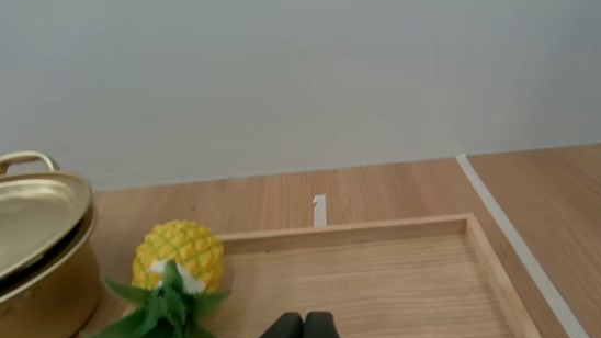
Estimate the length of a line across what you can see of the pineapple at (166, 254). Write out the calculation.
Physical span ~ 5.6 cm
Edge pixels: (135, 252), (222, 258)
Span in the image = sqrt((222 - 135)**2 + (258 - 252)**2) = 87 px
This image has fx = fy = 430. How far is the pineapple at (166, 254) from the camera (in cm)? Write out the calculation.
Distance = focal length * physical span / span in the image = 430 * 5.6 / 87 = 27.7 cm
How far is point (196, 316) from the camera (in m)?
0.258
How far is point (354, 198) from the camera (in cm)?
43.1
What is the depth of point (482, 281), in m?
0.305
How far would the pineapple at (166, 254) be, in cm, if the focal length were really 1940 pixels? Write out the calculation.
Distance = focal length * physical span / span in the image = 1940 * 5.6 / 87 = 124.9 cm
